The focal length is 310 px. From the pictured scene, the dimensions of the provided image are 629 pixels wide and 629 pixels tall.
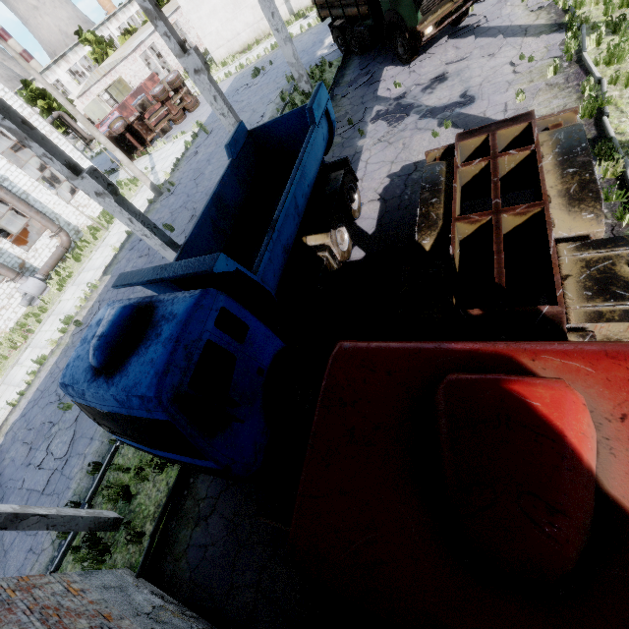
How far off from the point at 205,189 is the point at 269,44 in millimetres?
19776

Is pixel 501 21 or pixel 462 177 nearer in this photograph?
pixel 462 177

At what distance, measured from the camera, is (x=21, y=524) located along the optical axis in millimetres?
6133

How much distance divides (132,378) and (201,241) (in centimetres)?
438

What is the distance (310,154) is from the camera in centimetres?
723

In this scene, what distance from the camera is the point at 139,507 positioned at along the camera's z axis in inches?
304

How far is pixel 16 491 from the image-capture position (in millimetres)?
10461

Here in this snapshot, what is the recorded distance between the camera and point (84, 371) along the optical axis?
189 inches

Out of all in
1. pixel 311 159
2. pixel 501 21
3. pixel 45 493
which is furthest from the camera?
pixel 501 21

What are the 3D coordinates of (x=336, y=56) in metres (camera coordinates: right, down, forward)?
(1.25, -14.56, 17.75)

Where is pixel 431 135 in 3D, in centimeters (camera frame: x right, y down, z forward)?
(361, -552, 968)

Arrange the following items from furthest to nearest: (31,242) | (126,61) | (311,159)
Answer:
1. (126,61)
2. (31,242)
3. (311,159)

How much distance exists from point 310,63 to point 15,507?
24.0 m

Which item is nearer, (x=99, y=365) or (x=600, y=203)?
(x=99, y=365)

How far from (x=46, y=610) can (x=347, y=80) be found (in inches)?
783

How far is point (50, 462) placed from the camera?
34.0 feet

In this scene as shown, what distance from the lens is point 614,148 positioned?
6.30 m

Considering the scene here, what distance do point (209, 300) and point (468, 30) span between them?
50.0ft

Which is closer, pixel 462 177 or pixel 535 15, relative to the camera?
pixel 462 177

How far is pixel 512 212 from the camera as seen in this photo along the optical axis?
16.9 feet

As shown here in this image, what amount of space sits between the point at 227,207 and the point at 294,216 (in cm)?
265

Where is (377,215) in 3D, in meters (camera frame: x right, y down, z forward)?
(1.84, -2.87, 9.15)

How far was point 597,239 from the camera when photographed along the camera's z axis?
4.48 metres
